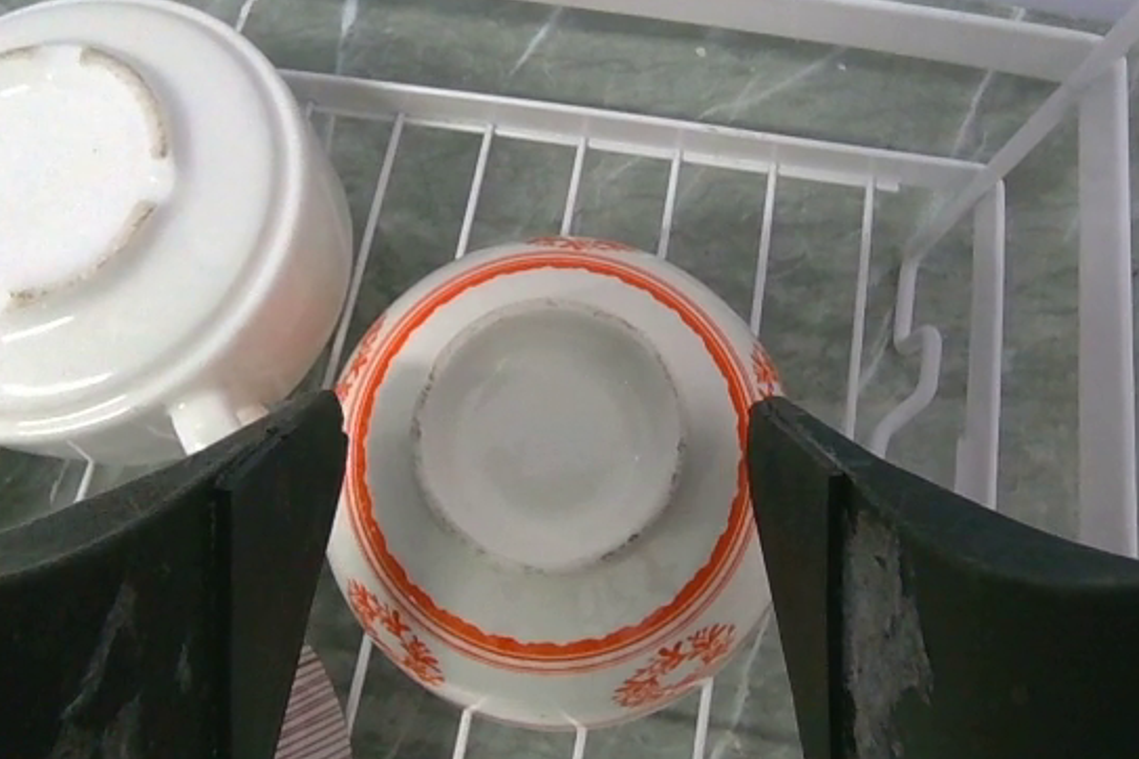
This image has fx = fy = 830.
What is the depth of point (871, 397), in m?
0.25
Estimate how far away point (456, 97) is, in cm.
22.0
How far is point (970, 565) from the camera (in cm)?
7.1
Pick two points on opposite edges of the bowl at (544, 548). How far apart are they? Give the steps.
Real size ≈ 9.3 cm
Edge pixels: (542, 728), (565, 238)
Size in the image = √((565 - 542)² + (728 - 238)²) = 491 px
